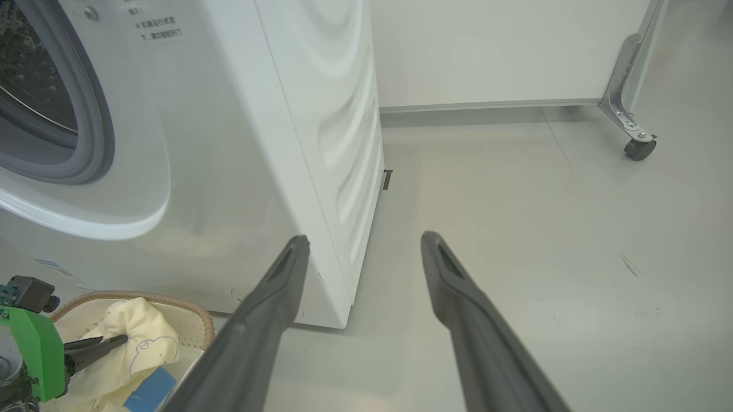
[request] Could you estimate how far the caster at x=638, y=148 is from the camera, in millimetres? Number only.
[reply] 629
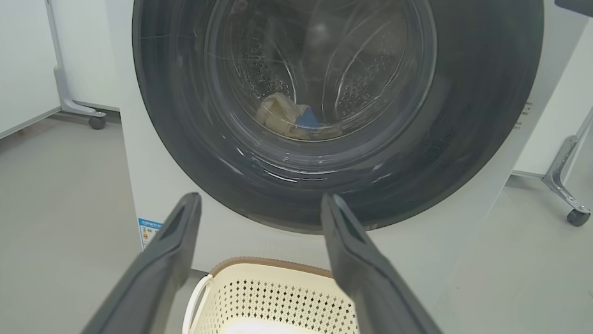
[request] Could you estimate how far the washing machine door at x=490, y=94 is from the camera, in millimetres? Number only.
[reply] 360
